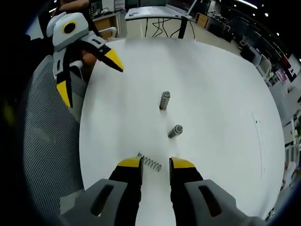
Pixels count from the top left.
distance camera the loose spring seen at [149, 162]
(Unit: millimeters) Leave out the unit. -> 180
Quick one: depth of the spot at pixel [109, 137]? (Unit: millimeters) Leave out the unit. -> 194
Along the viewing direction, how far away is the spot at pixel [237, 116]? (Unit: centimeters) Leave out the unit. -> 23.5
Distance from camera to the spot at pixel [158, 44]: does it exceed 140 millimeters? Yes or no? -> Yes.
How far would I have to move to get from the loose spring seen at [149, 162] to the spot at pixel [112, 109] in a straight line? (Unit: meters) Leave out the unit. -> 0.144
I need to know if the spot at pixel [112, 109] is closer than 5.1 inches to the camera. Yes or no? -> No.
